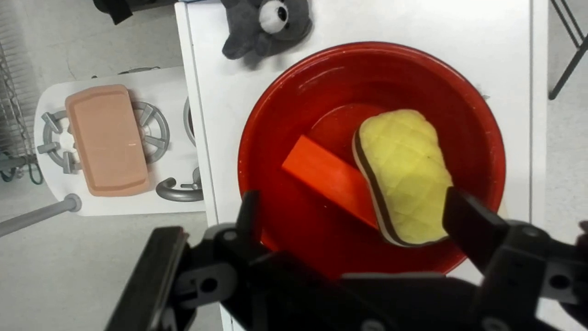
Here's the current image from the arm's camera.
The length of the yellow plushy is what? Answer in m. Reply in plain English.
I'd guess 0.085 m.

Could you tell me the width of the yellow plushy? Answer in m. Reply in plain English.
0.047 m

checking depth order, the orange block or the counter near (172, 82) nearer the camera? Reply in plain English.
I'd say the orange block.

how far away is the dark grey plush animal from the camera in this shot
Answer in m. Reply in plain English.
0.216 m or so.

